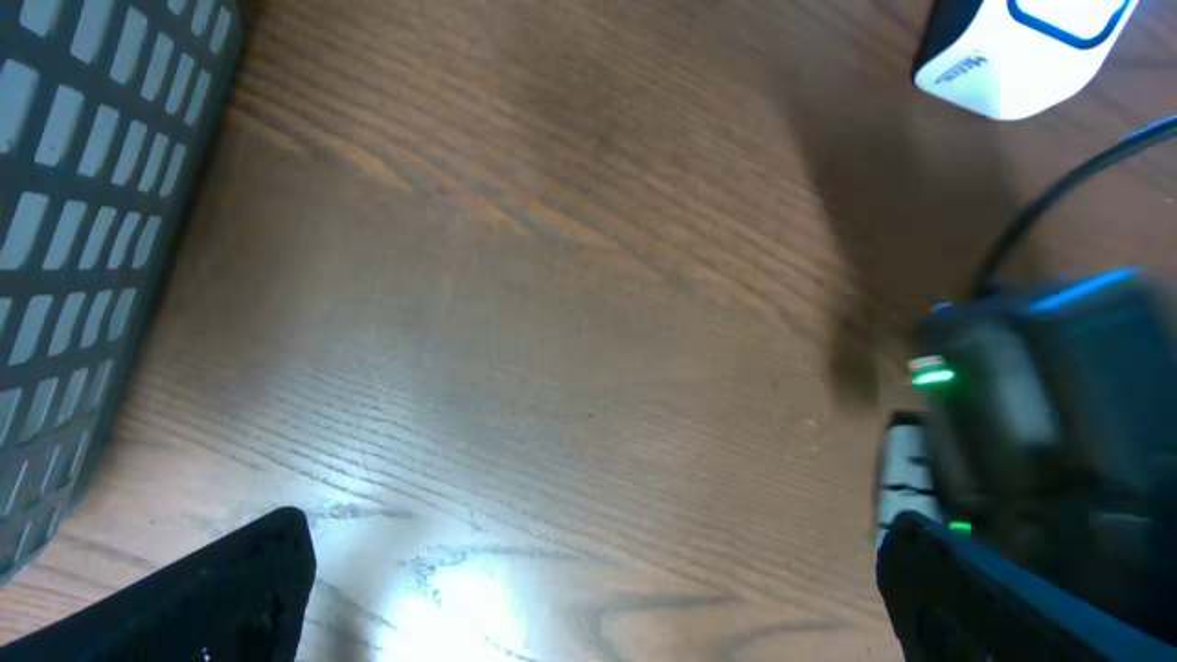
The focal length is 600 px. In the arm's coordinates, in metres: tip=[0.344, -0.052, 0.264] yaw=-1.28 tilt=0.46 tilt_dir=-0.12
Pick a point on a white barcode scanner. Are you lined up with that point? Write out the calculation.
White barcode scanner: pixel (1012, 52)
Going straight down, the gripper lands at: (501, 369)
Error right in the picture ≈ 0.296 m
Error up in the picture ≈ 0.194 m
Picture right, in the arm's axes = (cos(yaw), sin(yaw)) = (cos(-1.28), sin(-1.28)) = (0.287, -0.958)
Picture up, in the arm's axes = (-sin(yaw), cos(yaw)) = (0.958, 0.287)
Move = error right * picture right + error up * picture up = 0.296 * (0.287, -0.958) + 0.194 * (0.958, 0.287) = (0.271, -0.228) m
Target = tip + move = (0.344, -0.052) + (0.271, -0.228) = (0.615, -0.280) m
Length of the move = sqrt(0.271^2 + (-0.228)^2) = 0.354 m
Lined up (within 0.02 m)? 0.354 >= 0.02, so no
